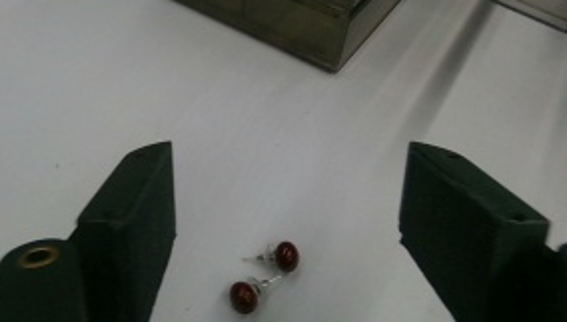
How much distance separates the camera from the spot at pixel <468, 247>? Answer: about 0.079 m
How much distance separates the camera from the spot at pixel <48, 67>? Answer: about 0.220 m
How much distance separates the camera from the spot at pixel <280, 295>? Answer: about 0.160 m
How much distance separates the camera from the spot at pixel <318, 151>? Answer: about 0.202 m
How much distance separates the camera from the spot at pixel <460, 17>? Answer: about 0.278 m
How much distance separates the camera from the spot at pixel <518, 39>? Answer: about 0.268 m
